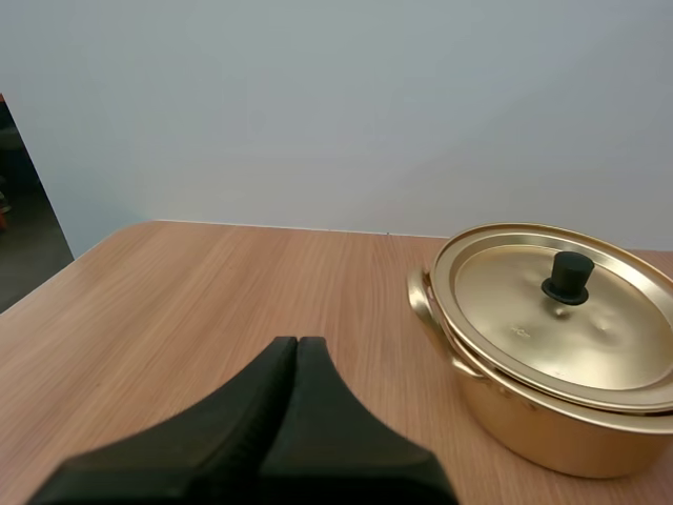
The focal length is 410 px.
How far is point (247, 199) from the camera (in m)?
0.49
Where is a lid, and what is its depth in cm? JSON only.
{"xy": [575, 325], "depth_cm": 23.3}
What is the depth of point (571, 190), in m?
0.45
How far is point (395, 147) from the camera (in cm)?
44.0
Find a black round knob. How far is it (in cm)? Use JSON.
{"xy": [571, 270], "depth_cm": 24.1}
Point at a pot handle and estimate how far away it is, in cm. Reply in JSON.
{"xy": [419, 286], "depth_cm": 25.7}
